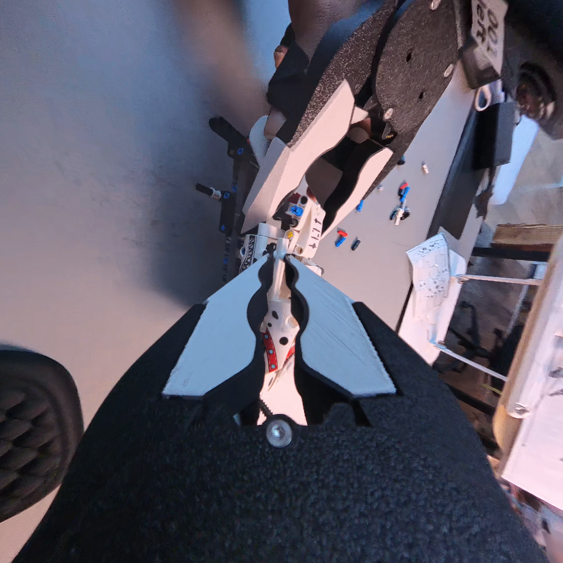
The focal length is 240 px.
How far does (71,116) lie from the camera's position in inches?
6.34

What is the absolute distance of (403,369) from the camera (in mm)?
70

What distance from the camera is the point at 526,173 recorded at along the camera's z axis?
2255 mm

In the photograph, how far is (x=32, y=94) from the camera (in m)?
0.15

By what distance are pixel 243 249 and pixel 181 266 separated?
8.0cm

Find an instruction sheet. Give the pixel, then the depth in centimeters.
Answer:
(432, 268), 40.7 centimeters

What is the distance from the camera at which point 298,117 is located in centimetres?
11.9

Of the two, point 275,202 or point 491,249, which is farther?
point 491,249

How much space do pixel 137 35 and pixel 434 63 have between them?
0.20m

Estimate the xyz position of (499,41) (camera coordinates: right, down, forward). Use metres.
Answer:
(0.097, -0.107, 0.105)

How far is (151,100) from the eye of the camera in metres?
0.18

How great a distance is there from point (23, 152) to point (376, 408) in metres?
0.24

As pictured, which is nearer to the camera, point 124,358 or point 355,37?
point 355,37

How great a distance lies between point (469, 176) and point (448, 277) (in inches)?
7.46

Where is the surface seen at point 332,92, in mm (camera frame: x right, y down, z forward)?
(25, -93, 116)

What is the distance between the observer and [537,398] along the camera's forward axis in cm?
29.1

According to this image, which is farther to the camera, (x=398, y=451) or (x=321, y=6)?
(x=321, y=6)

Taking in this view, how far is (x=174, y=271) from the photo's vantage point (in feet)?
0.70
